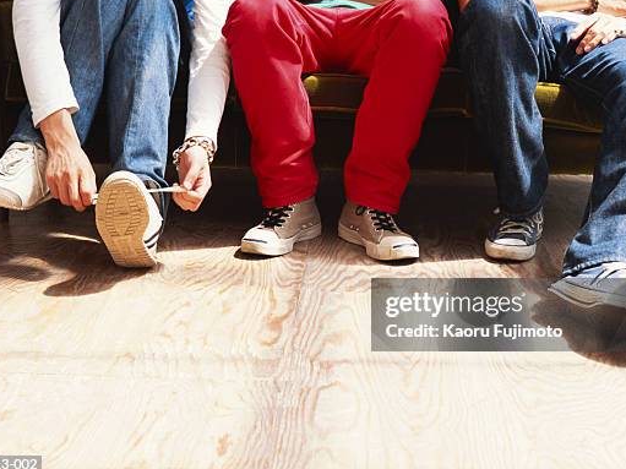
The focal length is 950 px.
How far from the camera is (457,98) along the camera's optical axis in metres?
2.11

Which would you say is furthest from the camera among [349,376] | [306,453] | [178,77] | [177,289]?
[178,77]

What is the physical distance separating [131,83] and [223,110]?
0.75ft

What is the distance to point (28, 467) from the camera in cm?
112

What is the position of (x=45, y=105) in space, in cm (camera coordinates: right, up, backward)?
(-52, 25, -185)

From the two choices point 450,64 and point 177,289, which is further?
point 450,64

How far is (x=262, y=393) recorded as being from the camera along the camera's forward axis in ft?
4.39

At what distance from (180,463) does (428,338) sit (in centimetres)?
57

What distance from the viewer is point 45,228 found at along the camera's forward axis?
87.3 inches

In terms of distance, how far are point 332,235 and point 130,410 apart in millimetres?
999

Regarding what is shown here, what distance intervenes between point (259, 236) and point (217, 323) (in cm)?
43

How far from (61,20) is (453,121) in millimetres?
899

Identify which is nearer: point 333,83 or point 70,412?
point 70,412

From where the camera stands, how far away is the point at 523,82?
192cm

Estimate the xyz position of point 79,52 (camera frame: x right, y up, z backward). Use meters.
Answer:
(-0.47, 0.37, -1.90)

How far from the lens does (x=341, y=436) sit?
122cm

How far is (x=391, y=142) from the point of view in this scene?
6.58ft

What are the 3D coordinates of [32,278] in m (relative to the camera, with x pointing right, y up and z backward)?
(-0.55, -0.09, -1.83)

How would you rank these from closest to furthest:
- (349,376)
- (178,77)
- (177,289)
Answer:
1. (349,376)
2. (177,289)
3. (178,77)

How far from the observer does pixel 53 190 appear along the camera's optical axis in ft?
5.98

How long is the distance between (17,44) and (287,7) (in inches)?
22.0

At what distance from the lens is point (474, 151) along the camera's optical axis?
2208 mm

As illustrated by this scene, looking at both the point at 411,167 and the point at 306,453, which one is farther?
the point at 411,167
